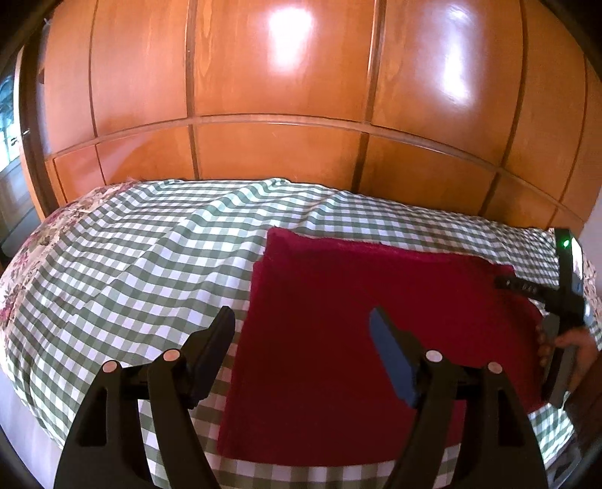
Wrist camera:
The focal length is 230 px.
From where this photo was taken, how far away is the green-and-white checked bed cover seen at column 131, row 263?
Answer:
The green-and-white checked bed cover seen at column 131, row 263 has a depth from the camera of 28.1 centimetres.
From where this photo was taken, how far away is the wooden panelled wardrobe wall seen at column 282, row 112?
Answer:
The wooden panelled wardrobe wall seen at column 282, row 112 has a depth from the camera of 42.0 centimetres.
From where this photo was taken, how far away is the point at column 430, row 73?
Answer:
The point at column 430, row 73 has a depth from the camera of 31.2 centimetres.
